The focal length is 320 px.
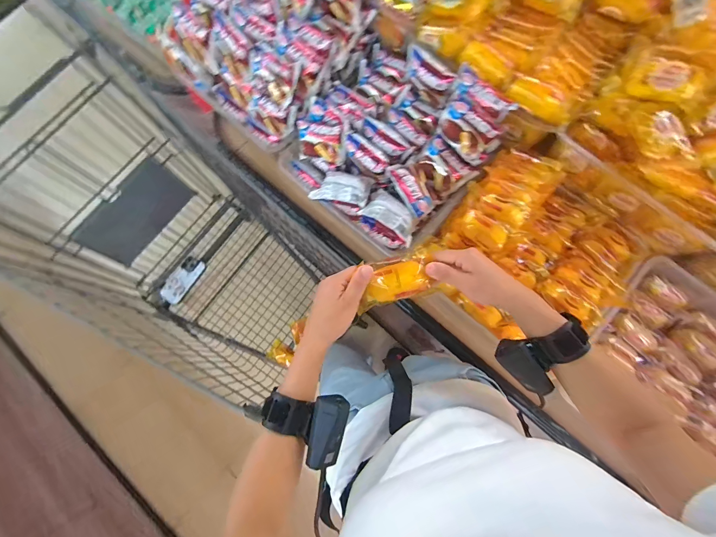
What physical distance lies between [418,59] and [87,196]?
30.13 inches

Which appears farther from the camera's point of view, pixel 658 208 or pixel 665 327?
pixel 665 327

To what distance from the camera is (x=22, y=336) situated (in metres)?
1.29

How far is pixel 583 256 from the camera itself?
0.53 m

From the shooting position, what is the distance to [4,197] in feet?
2.03

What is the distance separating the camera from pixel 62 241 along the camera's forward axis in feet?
2.39

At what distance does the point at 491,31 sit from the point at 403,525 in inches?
25.65

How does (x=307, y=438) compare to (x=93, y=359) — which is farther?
(x=93, y=359)

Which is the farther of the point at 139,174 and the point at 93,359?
the point at 93,359

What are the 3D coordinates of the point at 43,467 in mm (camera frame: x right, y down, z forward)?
(-1021, 647, 1038)

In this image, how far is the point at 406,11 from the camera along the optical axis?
19.69 inches

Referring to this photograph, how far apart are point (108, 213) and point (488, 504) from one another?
3.086 feet

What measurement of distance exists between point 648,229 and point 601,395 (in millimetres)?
337

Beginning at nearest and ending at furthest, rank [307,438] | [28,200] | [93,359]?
1. [307,438]
2. [28,200]
3. [93,359]

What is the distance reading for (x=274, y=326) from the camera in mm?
926

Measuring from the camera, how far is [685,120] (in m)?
0.45

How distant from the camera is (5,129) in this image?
0.58 m

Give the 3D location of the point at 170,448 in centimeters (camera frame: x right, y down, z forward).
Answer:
(-70.0, 67.3, 119.3)

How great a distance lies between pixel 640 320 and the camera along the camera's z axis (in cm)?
53.2

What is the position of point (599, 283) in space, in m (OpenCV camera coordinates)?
(0.382, 0.025, 0.506)

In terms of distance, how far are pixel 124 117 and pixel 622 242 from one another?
1010 mm

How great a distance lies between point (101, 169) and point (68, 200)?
0.317 ft

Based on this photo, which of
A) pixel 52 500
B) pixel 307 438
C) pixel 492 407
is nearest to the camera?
pixel 307 438
